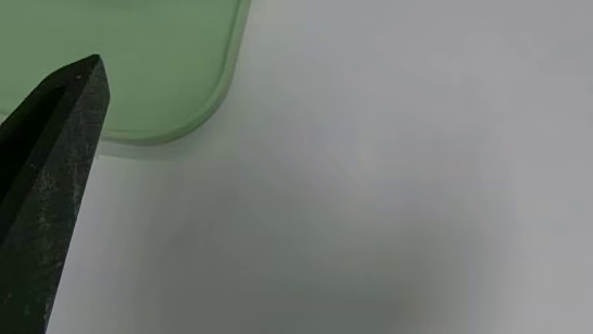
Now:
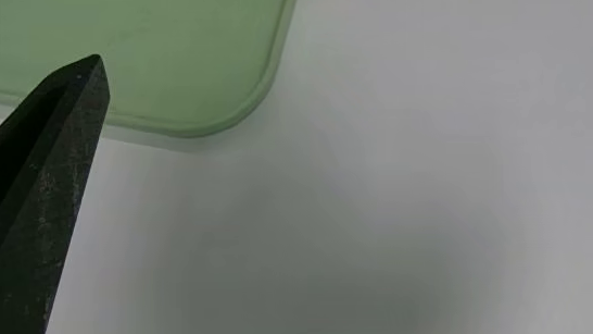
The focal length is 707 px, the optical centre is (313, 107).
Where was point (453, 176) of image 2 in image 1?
[412, 170]
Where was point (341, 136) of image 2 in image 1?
[302, 135]
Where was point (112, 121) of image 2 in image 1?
hidden
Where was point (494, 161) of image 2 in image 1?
[451, 153]
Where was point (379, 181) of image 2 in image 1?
[341, 177]
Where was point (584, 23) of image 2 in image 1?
[532, 15]
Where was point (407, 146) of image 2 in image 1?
[367, 142]
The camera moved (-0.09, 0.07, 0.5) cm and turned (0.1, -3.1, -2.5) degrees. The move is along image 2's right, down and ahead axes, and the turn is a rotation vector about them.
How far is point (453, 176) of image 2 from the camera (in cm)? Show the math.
In image 1: (412, 170)
Lens distortion: small
Without the rotation = (412, 170) rotated by (-0.1, 3.1, 2.5) degrees = (448, 177)
Disparity in x = 448 − 453 = -5 px, too small to triangulate
Depth by eye ≈ 26.0 cm
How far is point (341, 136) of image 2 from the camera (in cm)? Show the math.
In image 1: (302, 135)
Lens distortion: small
Without the rotation = (302, 135) rotated by (-0.1, 3.1, 2.5) degrees = (339, 137)
Disparity in x = 339 − 341 = -2 px, too small to triangulate
Depth by eye ≈ 27.2 cm
